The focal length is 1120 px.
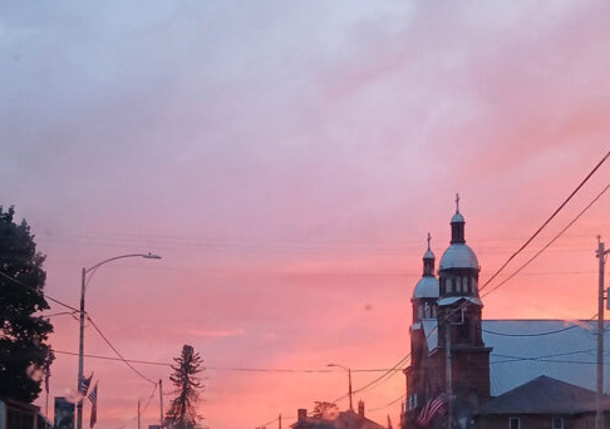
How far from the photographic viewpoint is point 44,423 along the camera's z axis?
50.8m

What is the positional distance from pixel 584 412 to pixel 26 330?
3164cm

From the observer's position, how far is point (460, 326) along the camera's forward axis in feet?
236

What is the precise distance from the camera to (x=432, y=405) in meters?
63.5

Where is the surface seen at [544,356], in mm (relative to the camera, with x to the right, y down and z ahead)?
(15539, 9251, 71827)

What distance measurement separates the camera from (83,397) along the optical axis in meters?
39.5

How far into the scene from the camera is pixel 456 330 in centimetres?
7210

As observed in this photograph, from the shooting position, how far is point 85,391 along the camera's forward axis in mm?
39664

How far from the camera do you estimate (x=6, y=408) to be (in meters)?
39.4

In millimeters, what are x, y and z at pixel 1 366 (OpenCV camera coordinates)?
(-13498, 6858, 51235)

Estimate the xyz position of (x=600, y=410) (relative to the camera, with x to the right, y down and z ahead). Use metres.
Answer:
(9.80, 6.51, 36.38)

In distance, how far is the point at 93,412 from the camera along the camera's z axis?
145 ft

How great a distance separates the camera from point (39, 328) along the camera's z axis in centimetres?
5261
